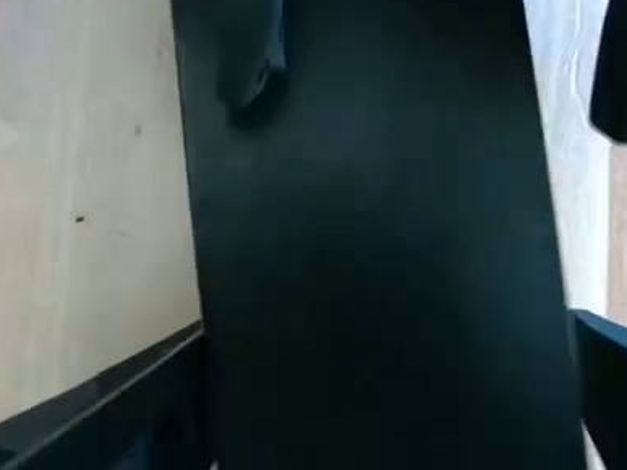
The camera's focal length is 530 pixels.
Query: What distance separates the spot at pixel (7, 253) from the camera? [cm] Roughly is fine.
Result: around 12 cm
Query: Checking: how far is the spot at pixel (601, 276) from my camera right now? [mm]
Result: around 118 mm
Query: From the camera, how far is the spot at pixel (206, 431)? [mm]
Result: around 89 mm
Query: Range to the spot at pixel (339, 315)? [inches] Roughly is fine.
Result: around 3 in
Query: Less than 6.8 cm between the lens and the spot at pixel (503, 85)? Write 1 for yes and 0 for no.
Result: 0
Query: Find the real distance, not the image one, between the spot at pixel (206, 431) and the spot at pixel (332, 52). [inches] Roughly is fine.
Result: around 3 in
